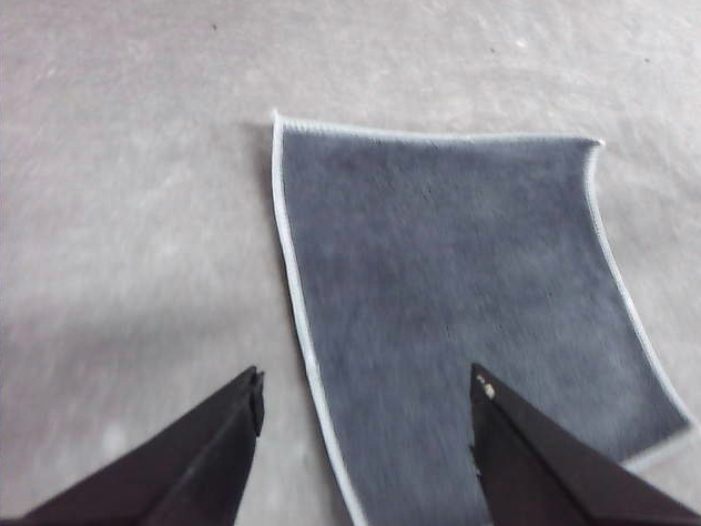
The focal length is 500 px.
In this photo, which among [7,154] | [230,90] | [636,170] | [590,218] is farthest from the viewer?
[636,170]

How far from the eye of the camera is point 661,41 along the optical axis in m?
0.564

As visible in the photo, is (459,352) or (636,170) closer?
(459,352)

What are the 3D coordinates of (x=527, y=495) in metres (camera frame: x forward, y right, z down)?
(0.087, 0.031, 0.040)

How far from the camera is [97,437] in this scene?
7.98 inches

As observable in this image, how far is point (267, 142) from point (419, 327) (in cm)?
13.6

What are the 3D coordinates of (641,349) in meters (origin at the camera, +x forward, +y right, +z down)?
(0.353, 0.206, 0.061)

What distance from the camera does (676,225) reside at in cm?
43.2

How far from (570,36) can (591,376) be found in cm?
33.8

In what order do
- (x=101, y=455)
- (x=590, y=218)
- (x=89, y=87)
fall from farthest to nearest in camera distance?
1. (x=590, y=218)
2. (x=89, y=87)
3. (x=101, y=455)

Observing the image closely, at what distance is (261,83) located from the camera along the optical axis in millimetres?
303

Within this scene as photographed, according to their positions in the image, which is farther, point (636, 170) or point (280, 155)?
point (636, 170)

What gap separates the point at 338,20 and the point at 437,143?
0.110 meters

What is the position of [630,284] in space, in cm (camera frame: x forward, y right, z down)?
(37.6, 21.1, 1.6)

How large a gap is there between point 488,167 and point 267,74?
0.164m

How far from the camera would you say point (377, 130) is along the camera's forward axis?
32.7cm

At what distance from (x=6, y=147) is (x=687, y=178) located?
532 mm

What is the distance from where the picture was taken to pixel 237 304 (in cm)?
24.6

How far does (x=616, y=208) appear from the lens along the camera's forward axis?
406 mm

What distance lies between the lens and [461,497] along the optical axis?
238 millimetres

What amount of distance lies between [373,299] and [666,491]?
228 millimetres

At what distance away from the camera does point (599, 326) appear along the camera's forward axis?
13.52 inches

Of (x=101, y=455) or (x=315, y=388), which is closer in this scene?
(x=101, y=455)
